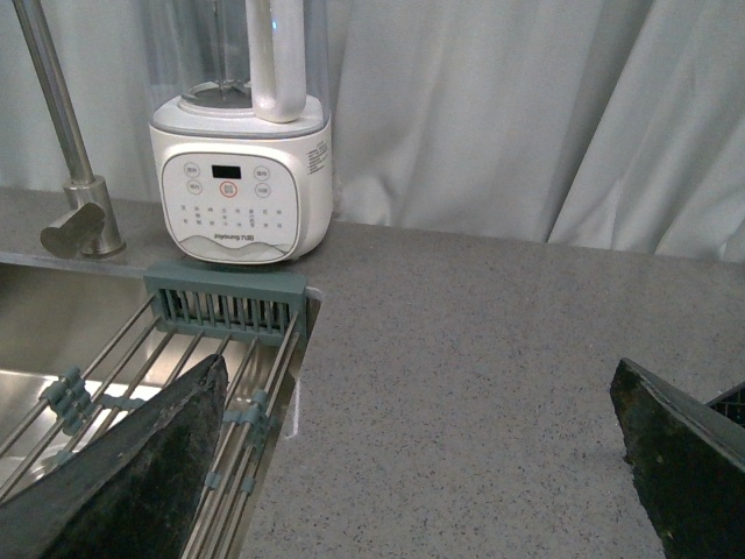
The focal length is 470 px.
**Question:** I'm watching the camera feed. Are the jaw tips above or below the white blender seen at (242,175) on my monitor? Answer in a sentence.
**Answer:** The jaw tips appear below the white blender seen at (242,175) in the 2D image.

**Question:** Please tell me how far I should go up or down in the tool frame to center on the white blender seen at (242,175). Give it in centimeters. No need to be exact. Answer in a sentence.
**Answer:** The TCP, moving up or down in gripper coordinates to center on the white blender seen at (242,175), needs to go 8 centimeters down.

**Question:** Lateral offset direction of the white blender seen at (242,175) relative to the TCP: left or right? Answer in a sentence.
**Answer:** Horizontally, the white blender seen at (242,175) is offset from the gripper to the left.

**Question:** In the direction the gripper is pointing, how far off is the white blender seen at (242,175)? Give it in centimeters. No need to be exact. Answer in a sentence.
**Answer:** The gripper's remaining advance to be level with the white blender seen at (242,175) is 40 centimeters.

